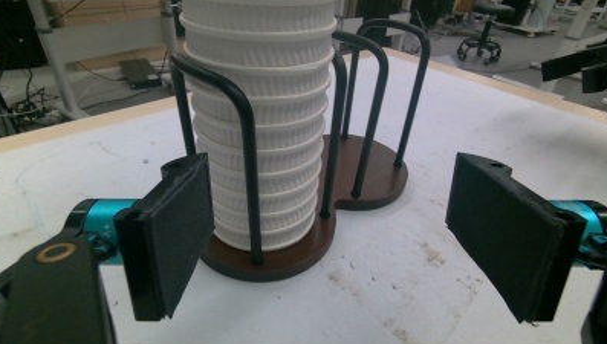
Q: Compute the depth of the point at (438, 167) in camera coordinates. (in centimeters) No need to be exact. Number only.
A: 33
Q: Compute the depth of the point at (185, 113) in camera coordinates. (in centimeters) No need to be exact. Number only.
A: 19
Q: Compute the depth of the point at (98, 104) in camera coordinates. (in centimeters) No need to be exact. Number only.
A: 178
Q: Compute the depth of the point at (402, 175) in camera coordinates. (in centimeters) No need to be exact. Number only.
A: 30
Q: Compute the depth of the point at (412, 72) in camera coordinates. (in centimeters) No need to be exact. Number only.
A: 58
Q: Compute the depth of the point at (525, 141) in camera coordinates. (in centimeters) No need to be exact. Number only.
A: 39
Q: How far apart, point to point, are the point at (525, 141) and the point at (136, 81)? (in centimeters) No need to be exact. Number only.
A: 209
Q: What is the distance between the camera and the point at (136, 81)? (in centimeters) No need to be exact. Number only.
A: 198
